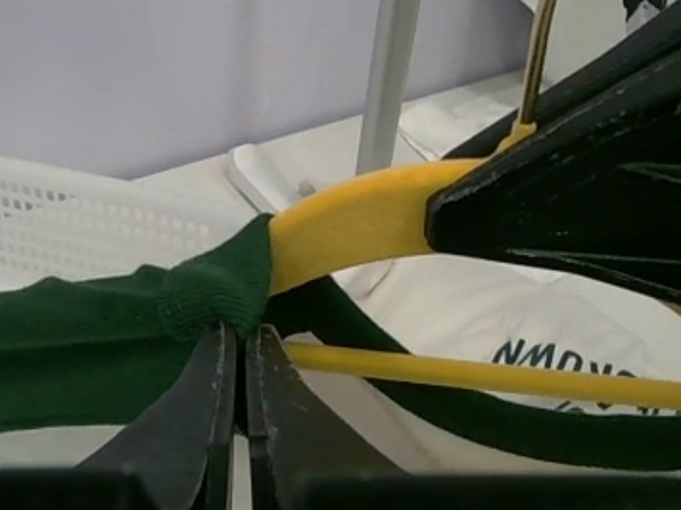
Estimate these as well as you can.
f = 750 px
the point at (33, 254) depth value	22 in
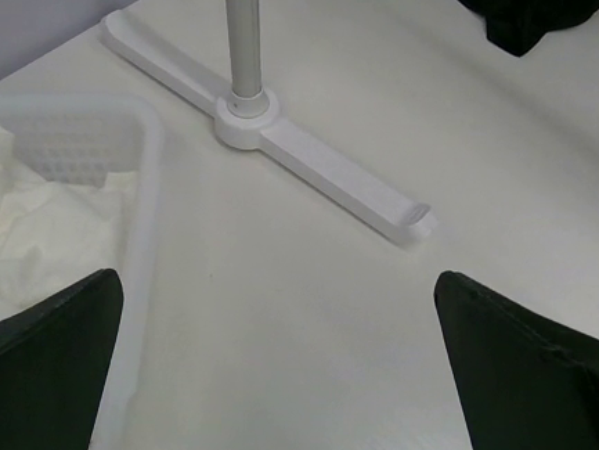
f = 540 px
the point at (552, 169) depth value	18 in
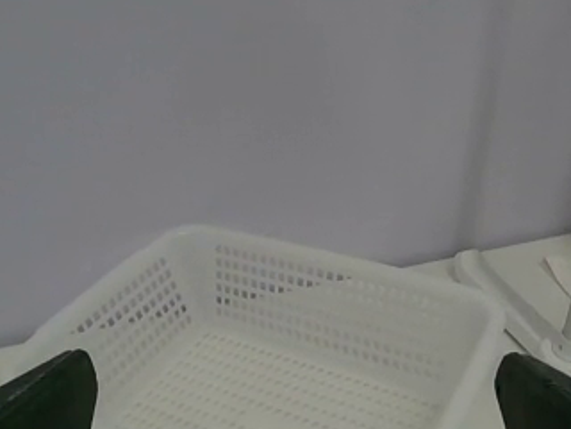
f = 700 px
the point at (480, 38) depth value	27 in
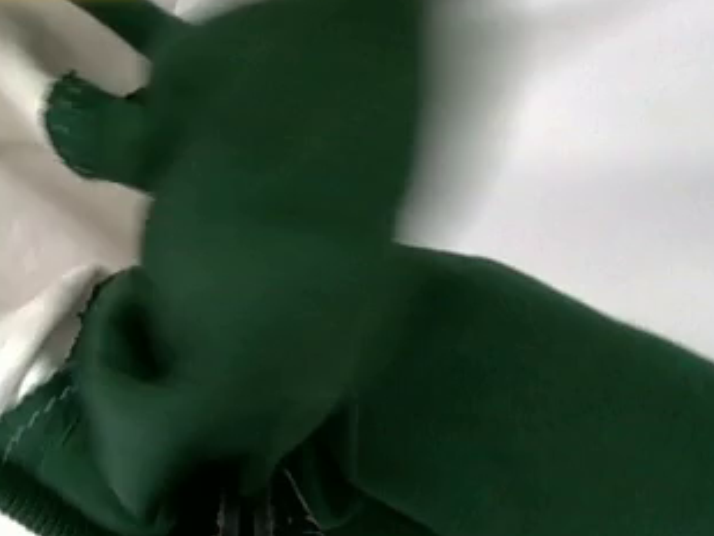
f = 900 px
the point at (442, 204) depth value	17 in
